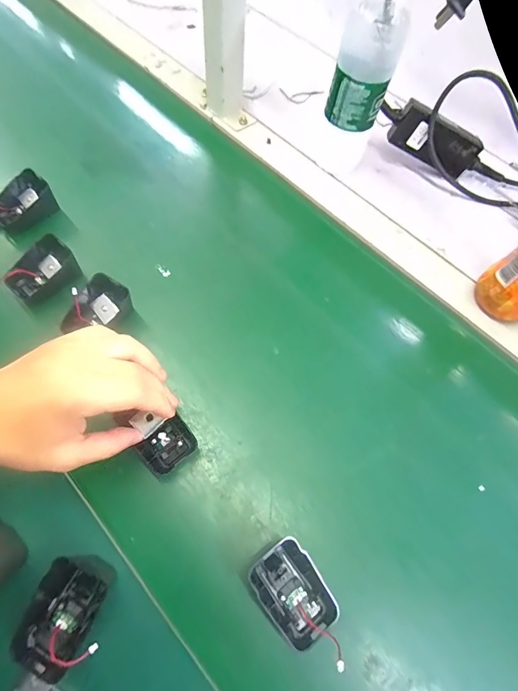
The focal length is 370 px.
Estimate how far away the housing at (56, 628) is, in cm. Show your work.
Endpoints: (98, 557), (36, 678)
Actual size ≈ 9.6 cm
Size in pixels = √((98 − 36)² + (678 − 557)²) = 136 px
Distance from the camera = focal length × actual size ÷ size in pixels = 370 × 9.6 ÷ 136 = 26.1 cm
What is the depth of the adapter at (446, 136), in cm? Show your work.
Endpoints: (394, 116), (473, 164)
Actual size ≈ 12.2 cm
Size in pixels = √((473 − 394)² + (164 − 116)²) = 92 px
Distance from the camera = focal length × actual size ÷ size in pixels = 370 × 12.2 ÷ 92 = 49.1 cm
